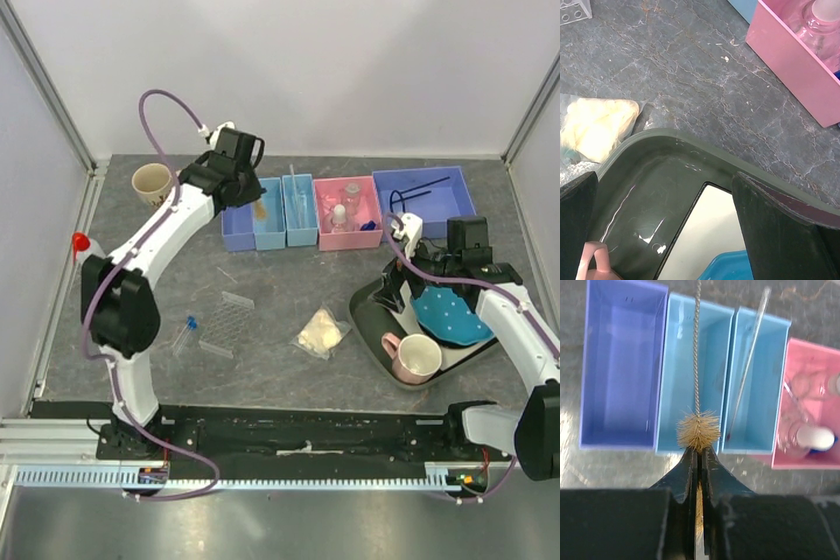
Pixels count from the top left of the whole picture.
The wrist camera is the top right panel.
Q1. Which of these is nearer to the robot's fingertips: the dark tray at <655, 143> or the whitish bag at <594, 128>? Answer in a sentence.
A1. Of the two candidates, the dark tray at <655, 143> and the whitish bag at <594, 128>, the one nearest the TCP is the dark tray.

